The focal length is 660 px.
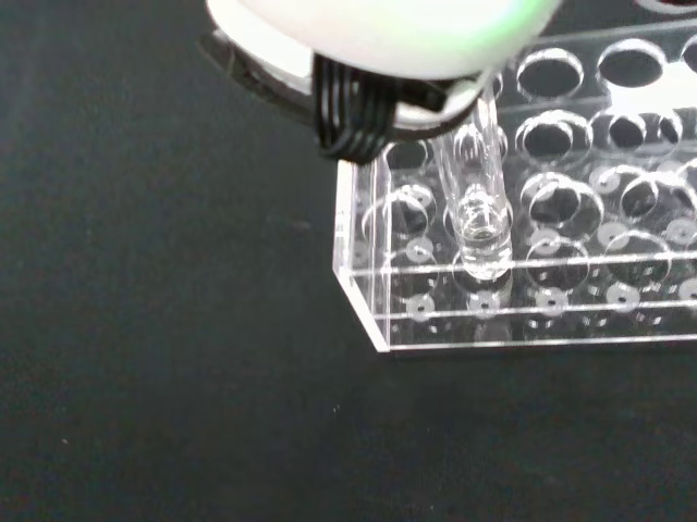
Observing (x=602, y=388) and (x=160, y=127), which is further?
(x=160, y=127)

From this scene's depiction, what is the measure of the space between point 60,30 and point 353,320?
0.25 metres

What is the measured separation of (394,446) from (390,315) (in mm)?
48

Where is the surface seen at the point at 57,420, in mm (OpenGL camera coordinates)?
(-121, -65, -275)

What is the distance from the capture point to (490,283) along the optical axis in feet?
0.82

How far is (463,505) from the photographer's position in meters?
0.23

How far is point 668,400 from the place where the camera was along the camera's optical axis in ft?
0.74

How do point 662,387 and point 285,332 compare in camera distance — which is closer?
point 662,387

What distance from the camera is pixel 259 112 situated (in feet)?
1.05

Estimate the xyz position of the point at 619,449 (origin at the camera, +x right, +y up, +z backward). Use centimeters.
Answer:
(8.9, -6.2, -22.3)

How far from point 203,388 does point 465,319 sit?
10.7 cm

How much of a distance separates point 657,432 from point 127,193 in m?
0.25

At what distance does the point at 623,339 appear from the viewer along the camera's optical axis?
23.7 cm

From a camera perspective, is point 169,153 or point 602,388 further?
point 169,153

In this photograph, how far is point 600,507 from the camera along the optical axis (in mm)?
217

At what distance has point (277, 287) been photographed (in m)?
0.28

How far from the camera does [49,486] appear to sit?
264mm
